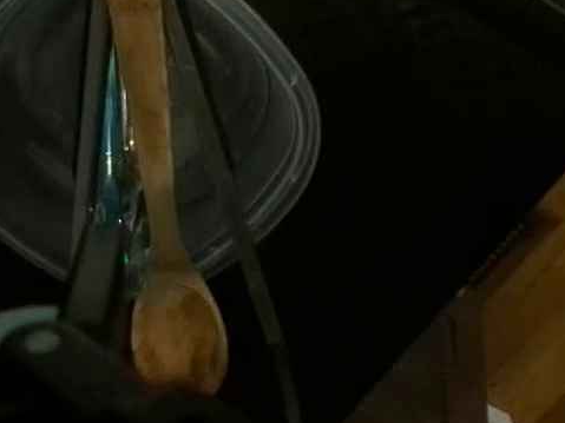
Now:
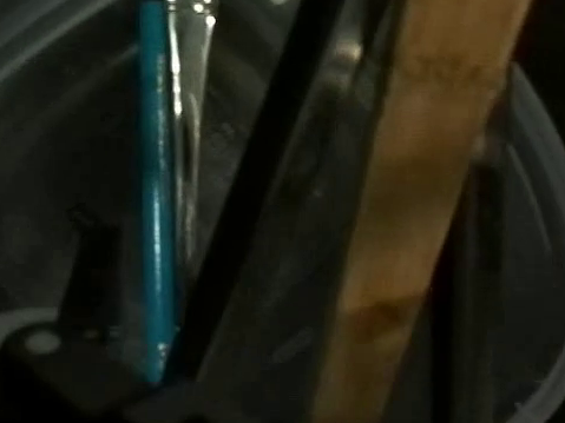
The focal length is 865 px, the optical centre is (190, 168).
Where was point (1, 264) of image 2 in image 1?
[57, 119]
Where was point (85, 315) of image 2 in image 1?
on the gripper
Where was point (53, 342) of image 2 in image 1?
on the gripper
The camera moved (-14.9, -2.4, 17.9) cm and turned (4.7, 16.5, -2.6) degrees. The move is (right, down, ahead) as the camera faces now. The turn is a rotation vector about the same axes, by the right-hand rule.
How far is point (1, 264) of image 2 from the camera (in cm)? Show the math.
Match in image 1: (57, 119)
Lens distortion: small
With the camera's turn undone = (57, 119) rotated by (-4.7, -16.5, 2.6) degrees = (-216, 177)
Parallax in x = -216 − 1 = -217 px
Pixels from centre = -216 − 190 = -406 px
Depth = (focal length × move right − pixels from centre × move ahead) / parallax = (865 × (-14.9) − (-406) × 17.9) / (-217) = (-12888.5 − (-7267.4)) / (-217) = -5621.1 / (-217) = 25.9 cm
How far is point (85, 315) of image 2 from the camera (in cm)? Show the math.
Match in image 1: it moves with the camera, so can't triangulate
Depth by eye ≈ 12.6 cm
